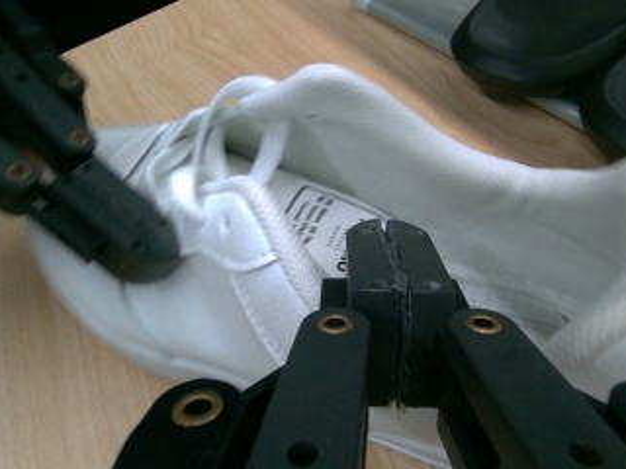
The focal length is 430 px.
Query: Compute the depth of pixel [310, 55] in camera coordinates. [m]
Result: 0.322 m
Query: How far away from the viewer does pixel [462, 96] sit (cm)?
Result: 25.6 cm
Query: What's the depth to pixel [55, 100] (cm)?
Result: 14.1 cm
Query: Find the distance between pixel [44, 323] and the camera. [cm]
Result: 23.1 cm
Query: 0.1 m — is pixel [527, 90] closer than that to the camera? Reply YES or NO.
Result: NO
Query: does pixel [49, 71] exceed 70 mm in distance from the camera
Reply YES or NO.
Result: YES
